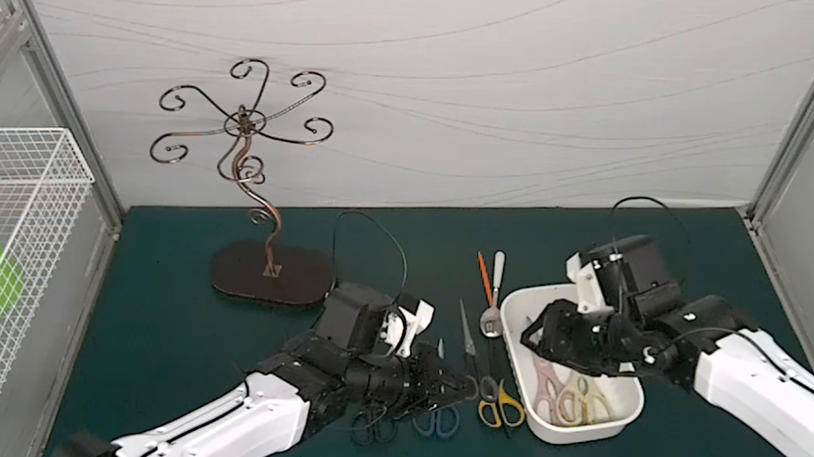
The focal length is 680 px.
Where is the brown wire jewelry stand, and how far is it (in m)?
(233, 268), 1.134 m
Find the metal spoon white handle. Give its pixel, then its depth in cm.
(491, 323), 108.4 cm
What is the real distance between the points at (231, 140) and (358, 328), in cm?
34.7
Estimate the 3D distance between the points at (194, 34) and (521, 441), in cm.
76.0
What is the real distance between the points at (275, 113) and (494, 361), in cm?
48.8
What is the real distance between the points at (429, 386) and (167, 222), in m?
0.732
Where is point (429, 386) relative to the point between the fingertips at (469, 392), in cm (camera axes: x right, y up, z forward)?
-5.1, 2.3, -9.1
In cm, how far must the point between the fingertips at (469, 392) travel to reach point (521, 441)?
18.1
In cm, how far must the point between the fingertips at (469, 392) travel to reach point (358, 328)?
20.1
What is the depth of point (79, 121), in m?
1.093
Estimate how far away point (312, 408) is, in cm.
63.3
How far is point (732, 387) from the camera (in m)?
0.558
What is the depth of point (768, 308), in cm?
112.0
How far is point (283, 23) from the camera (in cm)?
97.9
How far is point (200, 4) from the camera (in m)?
0.953
